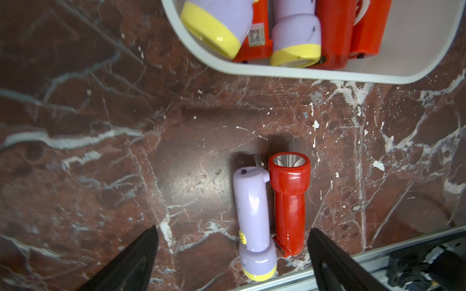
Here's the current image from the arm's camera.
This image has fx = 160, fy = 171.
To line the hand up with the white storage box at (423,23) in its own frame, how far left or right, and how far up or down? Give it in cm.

18.5 cm right / 11.5 cm up

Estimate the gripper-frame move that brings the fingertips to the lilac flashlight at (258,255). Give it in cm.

3.0 cm right / 10.1 cm down / 5.1 cm forward

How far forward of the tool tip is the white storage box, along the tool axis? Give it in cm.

approximately 12.8 cm

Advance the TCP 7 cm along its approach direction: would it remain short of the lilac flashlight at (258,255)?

no

